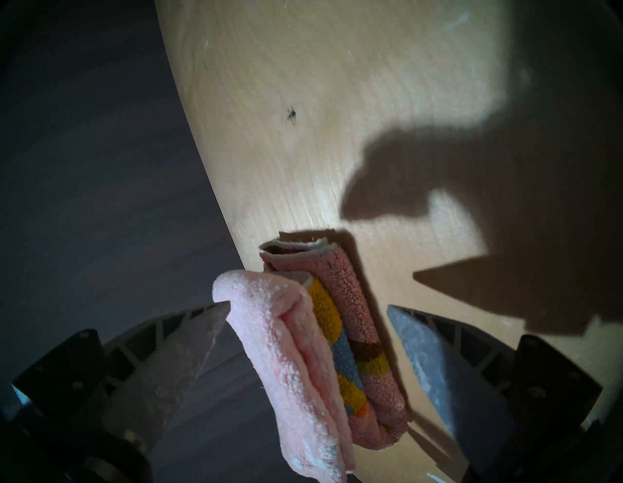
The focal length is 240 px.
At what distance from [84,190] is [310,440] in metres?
0.93

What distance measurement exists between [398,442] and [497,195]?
283 mm

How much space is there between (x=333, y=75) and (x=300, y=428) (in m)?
0.21

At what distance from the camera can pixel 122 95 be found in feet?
2.20

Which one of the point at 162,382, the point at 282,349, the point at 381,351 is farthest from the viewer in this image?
the point at 381,351

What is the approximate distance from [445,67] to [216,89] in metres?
0.24

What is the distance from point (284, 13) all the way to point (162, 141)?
0.83m

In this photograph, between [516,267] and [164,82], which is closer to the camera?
[516,267]

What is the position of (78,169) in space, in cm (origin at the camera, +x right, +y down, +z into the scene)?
(-73.8, -22.6, 62.5)

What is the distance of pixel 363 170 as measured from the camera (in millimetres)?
130

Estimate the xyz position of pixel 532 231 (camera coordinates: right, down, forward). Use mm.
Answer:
(84, -3, 76)

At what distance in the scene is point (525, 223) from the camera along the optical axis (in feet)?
0.25

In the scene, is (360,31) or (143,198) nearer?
(360,31)

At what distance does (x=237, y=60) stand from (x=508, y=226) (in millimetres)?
226

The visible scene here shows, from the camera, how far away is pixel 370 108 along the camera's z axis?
0.11 metres

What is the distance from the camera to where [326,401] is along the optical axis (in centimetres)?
14.6

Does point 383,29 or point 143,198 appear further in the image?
point 143,198

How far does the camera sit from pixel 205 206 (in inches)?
34.06

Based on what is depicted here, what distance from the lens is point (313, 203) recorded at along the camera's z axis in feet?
0.59

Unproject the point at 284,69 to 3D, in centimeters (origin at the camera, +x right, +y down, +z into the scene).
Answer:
(-1.6, -11.3, 14.6)

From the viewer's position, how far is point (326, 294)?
170 mm

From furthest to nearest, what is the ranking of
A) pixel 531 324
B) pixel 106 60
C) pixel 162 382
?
pixel 106 60 → pixel 531 324 → pixel 162 382

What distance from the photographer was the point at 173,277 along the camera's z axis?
821 millimetres
